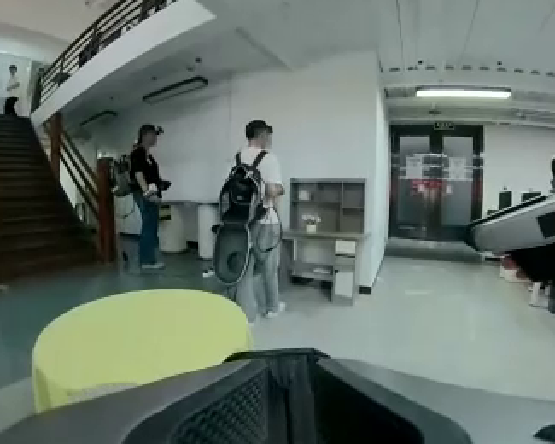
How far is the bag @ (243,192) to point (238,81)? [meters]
~2.40 meters.
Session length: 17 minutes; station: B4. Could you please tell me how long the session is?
The session is 17 minutes long.
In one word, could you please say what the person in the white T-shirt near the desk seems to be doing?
Standing
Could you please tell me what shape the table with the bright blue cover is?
Round, but its cover is yellow.
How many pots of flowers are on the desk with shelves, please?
There is one pot of flowers on the desk.
